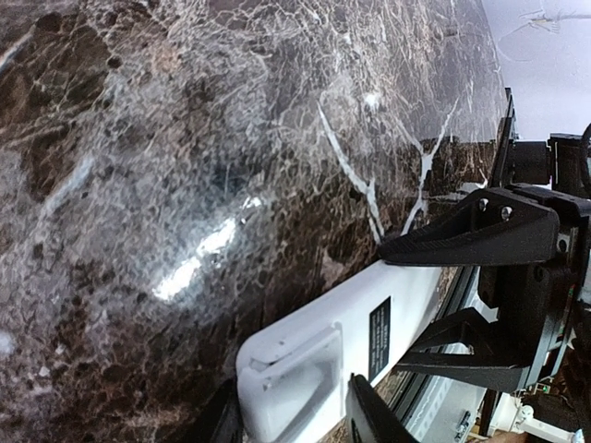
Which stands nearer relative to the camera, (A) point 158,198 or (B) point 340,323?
(A) point 158,198

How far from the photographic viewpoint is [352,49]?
0.124m

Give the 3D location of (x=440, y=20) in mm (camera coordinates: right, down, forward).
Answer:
(127, -167, 204)

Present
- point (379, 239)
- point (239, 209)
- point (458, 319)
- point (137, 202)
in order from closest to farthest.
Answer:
point (137, 202), point (239, 209), point (379, 239), point (458, 319)

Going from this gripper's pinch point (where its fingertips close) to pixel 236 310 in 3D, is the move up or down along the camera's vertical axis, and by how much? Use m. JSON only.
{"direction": "up", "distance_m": 0.027}

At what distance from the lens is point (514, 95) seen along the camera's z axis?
0.468 metres

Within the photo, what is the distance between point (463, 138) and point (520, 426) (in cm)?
90.2

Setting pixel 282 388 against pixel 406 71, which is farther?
pixel 406 71

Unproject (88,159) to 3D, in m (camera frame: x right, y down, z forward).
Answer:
(-0.046, -0.015, 0.062)

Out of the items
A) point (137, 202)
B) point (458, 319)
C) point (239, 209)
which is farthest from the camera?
point (458, 319)

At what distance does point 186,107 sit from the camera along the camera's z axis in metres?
0.078

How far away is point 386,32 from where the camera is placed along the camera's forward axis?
14.3 centimetres

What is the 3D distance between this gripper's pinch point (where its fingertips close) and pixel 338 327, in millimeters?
25

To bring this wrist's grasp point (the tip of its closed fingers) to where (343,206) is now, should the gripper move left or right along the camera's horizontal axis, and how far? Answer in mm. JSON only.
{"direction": "right", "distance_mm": 20}

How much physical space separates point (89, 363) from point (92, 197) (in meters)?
0.041

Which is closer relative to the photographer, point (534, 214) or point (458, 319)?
point (534, 214)

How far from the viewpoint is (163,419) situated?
78 mm

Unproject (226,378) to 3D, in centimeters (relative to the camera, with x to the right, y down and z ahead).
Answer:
(-2.0, 5.1, 9.3)

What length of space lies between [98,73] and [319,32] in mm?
85

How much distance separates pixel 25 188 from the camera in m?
0.052

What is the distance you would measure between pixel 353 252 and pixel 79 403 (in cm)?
11.4

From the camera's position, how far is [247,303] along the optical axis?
9.7cm

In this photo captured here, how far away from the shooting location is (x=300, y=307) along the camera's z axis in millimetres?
113

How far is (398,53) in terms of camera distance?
152mm

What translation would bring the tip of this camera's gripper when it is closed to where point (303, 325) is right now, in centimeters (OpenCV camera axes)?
(0.2, -2.3, 0.1)

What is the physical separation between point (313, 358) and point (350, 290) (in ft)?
0.105

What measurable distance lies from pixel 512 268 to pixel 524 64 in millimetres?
518
